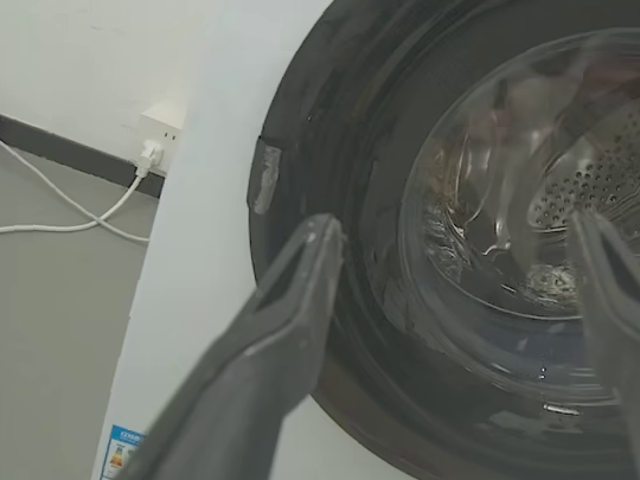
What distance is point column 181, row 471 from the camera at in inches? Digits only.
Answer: 3
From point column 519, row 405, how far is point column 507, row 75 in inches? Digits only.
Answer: 11
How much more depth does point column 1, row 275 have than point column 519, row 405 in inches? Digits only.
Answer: 18
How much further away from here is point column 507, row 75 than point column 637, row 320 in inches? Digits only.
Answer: 12
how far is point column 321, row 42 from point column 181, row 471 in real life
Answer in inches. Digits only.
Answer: 12
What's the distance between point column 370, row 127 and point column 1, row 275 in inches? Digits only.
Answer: 29
